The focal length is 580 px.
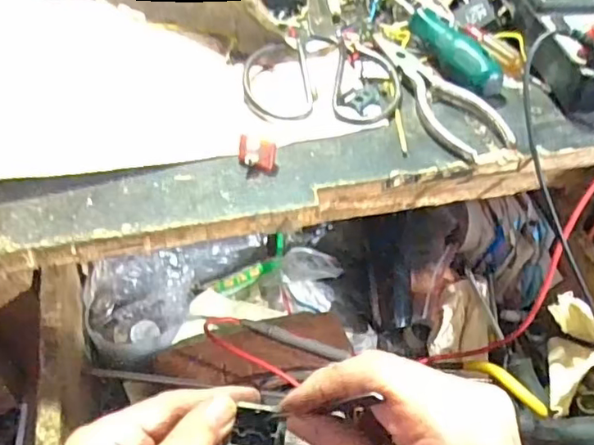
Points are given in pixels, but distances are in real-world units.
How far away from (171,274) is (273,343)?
0.313 feet

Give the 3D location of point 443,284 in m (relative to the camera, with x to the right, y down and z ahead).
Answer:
(0.120, 0.050, 0.474)

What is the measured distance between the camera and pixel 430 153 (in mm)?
375

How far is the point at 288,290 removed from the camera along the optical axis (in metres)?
0.479

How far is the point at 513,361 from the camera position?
42.9 cm

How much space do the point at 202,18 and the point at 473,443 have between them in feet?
1.280

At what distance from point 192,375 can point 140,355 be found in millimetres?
43

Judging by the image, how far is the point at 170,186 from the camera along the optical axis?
0.348 metres

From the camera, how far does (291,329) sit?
46.0 cm

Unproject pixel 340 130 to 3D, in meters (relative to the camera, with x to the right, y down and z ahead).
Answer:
(0.029, -0.062, 0.389)

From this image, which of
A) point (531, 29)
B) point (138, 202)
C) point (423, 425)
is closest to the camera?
point (423, 425)

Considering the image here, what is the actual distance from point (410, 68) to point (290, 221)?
165 mm

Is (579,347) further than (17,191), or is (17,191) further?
(579,347)

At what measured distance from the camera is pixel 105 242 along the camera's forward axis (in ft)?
1.055

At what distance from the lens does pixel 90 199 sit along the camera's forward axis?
340mm

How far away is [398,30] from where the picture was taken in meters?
0.483

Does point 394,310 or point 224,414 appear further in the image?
point 394,310

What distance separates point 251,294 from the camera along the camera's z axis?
48.4cm

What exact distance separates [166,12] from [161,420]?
339 mm

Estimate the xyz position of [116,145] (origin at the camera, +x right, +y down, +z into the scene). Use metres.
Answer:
(-0.116, -0.050, 0.375)

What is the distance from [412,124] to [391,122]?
0.049ft

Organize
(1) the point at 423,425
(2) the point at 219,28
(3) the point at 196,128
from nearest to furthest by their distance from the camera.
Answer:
(1) the point at 423,425 < (3) the point at 196,128 < (2) the point at 219,28
